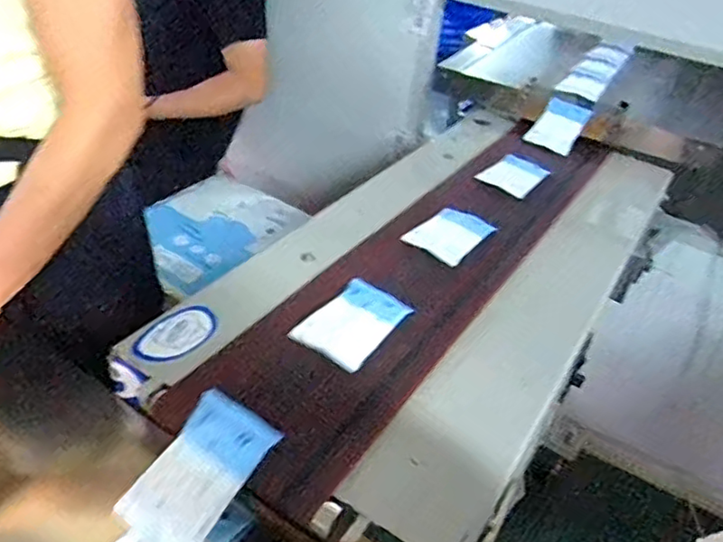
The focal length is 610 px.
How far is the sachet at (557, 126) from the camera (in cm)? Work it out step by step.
Endpoints: (570, 101), (543, 147)
True size ≈ 11.1 cm
Size in the image = √((570 - 543)² + (147 - 101)²) = 53 px
Distance = focal length · true size / size in the image = 610 · 11.1 / 53 = 127.8 cm
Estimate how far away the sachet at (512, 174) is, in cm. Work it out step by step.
Endpoints: (474, 177), (550, 172)
True size ≈ 13.9 cm
Size in the image = √((550 - 474)² + (177 - 172)²) = 76 px
Distance = focal length · true size / size in the image = 610 · 13.9 / 76 = 111.6 cm
